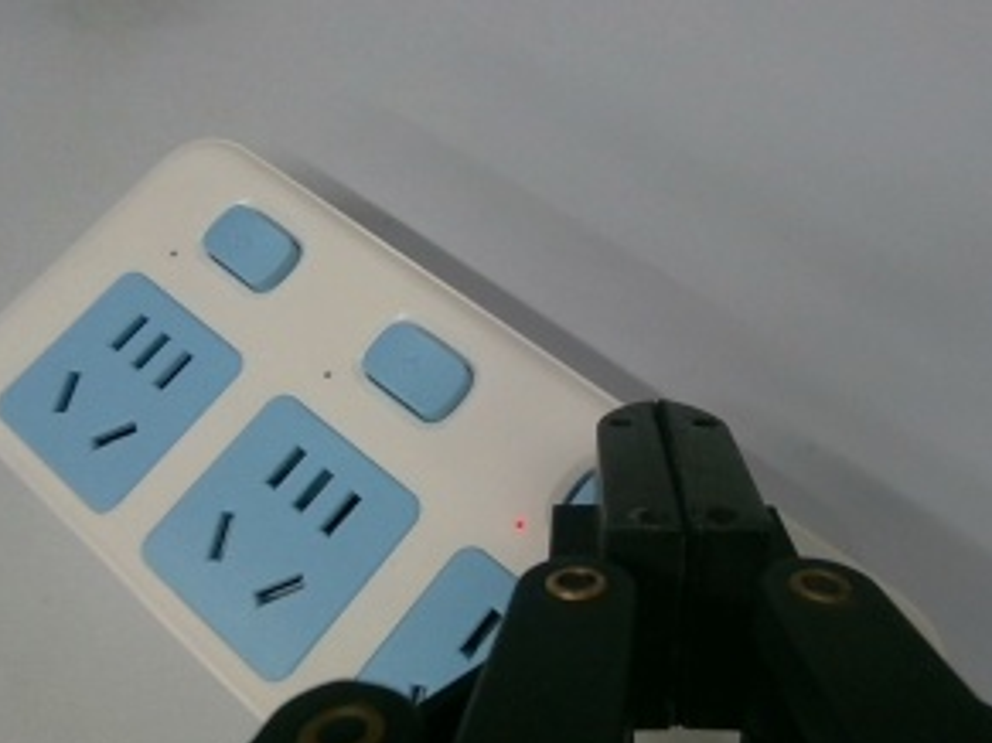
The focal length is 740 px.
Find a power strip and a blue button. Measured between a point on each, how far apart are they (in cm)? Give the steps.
Power strip: pixel (291, 431), depth ≈ 12.0 cm
Blue button: pixel (250, 247), depth ≈ 13.2 cm
Difference in the image plane ≈ 3.5 cm
Depth difference = 13.2 − 12.0 = 1.2 cm
Straight-line distance = √(difference in the image plane² + depth difference²) = √(3.5² + 1.2²) = 3.7 cm
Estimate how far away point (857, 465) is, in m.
0.138
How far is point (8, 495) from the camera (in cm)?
15.4
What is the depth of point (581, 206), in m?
0.162
